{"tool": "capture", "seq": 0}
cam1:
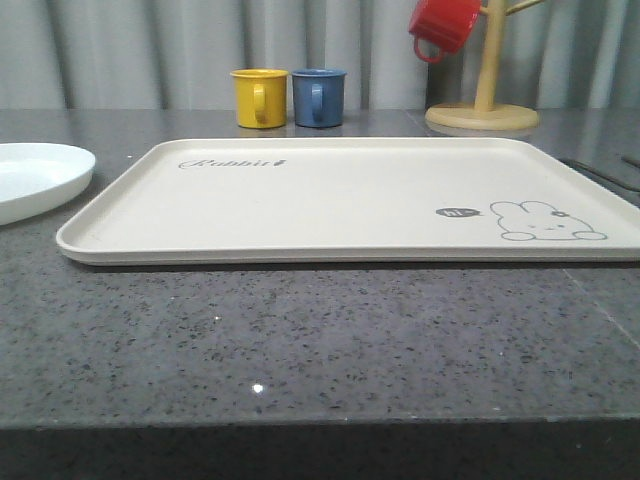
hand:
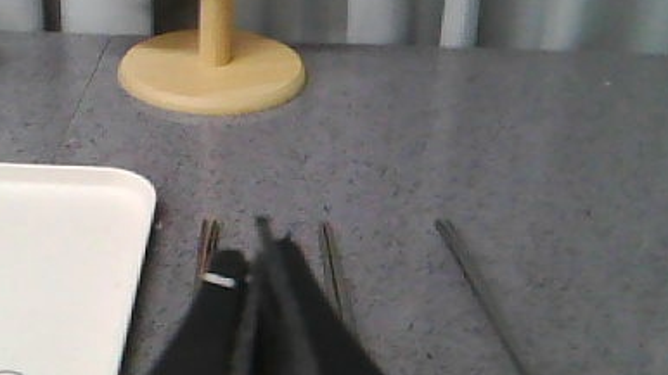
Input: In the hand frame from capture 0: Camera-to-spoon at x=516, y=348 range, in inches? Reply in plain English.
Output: That's 16.0 in.
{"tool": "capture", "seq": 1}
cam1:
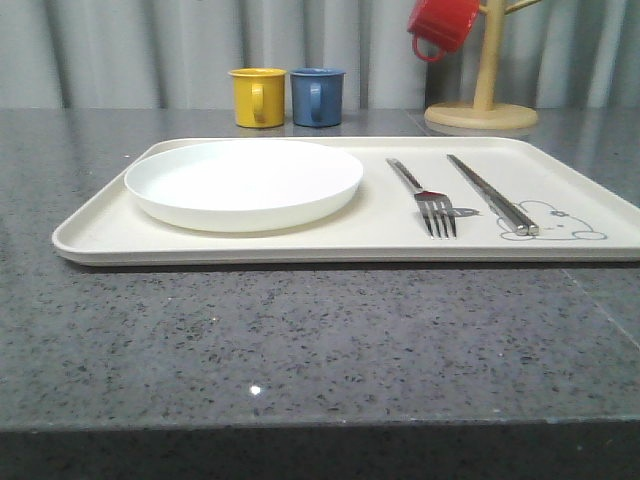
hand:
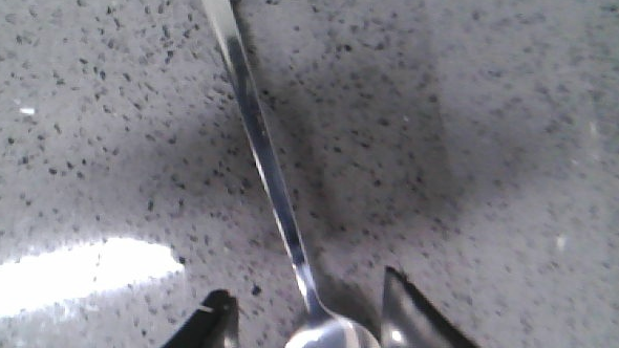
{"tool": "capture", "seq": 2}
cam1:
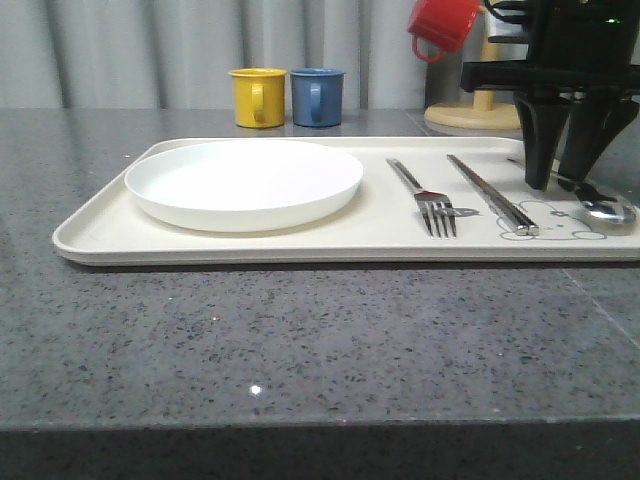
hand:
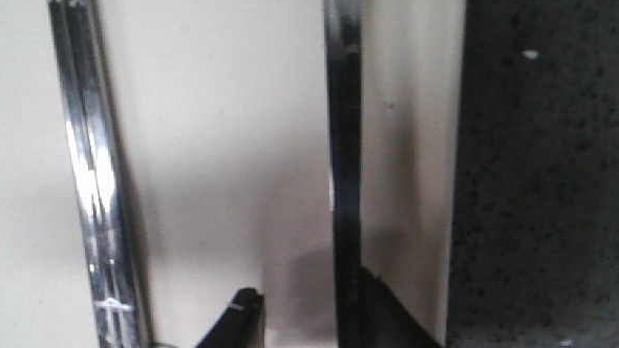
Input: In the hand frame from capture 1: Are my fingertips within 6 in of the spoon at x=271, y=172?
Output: yes
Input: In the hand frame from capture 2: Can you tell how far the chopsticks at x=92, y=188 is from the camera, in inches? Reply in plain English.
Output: About 4.8 in.
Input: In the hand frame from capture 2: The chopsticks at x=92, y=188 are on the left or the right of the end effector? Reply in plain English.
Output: I'm going with left.
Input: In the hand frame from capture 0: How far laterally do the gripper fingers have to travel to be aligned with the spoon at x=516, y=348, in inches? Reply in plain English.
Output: 4.9 in right, more or less.
